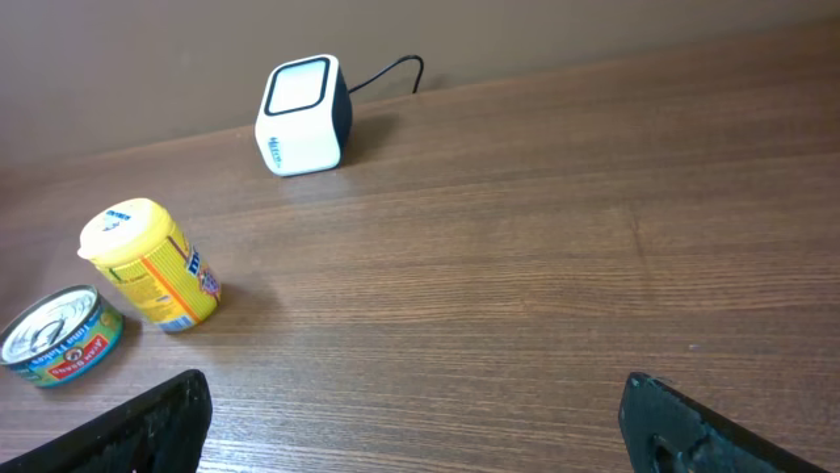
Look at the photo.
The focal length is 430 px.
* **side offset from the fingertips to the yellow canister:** 0.182 m to the left
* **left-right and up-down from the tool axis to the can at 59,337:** 0.258 m to the left, then 0.122 m down
